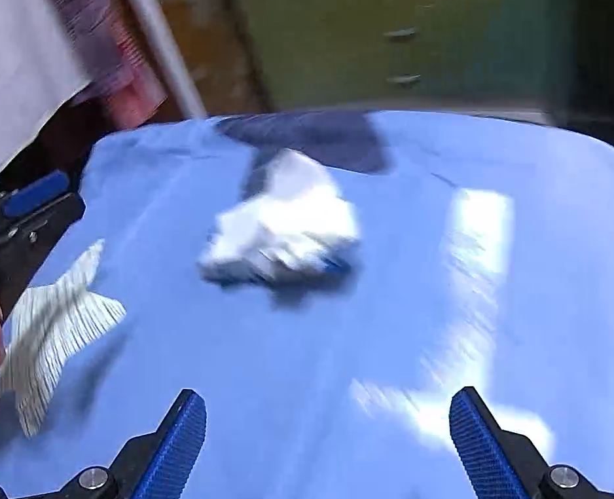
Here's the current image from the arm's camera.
Question: Does the gap between the lens and the point at (405,42) exceed 60 centimetres? Yes or no?
Answer: Yes

Question: Tell me which of the point at (534,12) and the point at (74,311) sits nearer to the lens. Answer in a sentence.
Answer: That would be the point at (74,311).

Question: Given the point at (148,194) and the point at (33,132), return the one farther from the camera. Answer in a sentence.
Answer: The point at (33,132) is further.

